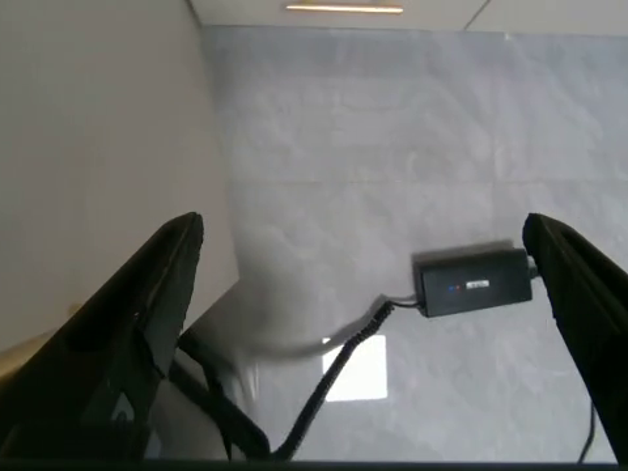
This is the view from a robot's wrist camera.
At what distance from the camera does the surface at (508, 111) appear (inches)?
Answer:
The surface at (508, 111) sits about 33.9 in away.
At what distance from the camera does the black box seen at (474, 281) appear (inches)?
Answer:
The black box seen at (474, 281) sits about 31.2 in away.
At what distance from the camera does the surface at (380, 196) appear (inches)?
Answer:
The surface at (380, 196) sits about 32.7 in away.
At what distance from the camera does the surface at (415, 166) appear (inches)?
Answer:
The surface at (415, 166) sits about 33.0 in away.
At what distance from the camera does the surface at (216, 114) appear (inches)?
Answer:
The surface at (216, 114) sits about 31.0 in away.
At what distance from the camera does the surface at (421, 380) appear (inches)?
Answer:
The surface at (421, 380) sits about 33.2 in away.
